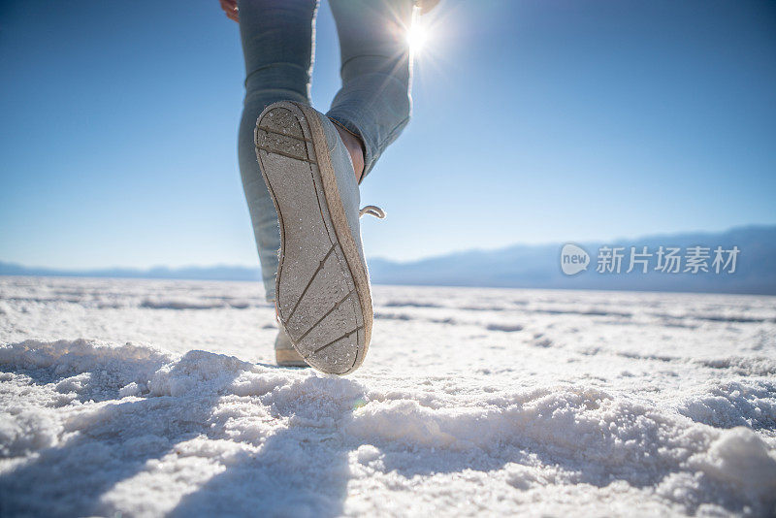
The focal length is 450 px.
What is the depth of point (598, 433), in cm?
35.4
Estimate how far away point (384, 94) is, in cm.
51.8
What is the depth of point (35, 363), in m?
0.47
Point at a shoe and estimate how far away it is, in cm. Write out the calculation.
Location: (316, 237)
Edges: (293, 103), (339, 372)
Apparent size = √((339 − 293)² + (372 − 103)²) = 273 px
Real size ≈ 25.5 cm
Distance from the camera = focal length × real size / apparent size = 450 × 25.5 / 273 = 42.0 cm
